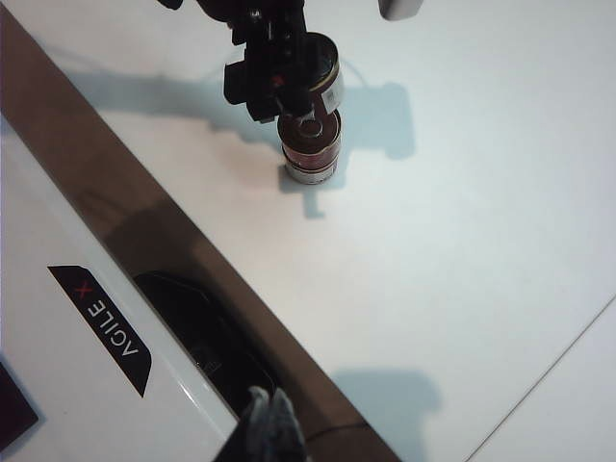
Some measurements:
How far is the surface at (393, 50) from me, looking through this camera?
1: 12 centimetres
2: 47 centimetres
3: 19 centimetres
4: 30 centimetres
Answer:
2: 47 centimetres
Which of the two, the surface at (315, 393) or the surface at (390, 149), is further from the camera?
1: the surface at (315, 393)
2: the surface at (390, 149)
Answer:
1: the surface at (315, 393)
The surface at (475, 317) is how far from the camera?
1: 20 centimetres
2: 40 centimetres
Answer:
2: 40 centimetres
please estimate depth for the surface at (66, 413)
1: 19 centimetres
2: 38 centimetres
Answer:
2: 38 centimetres
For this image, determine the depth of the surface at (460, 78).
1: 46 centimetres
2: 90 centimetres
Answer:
1: 46 centimetres
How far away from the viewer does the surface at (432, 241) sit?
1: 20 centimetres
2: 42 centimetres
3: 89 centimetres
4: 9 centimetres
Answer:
2: 42 centimetres
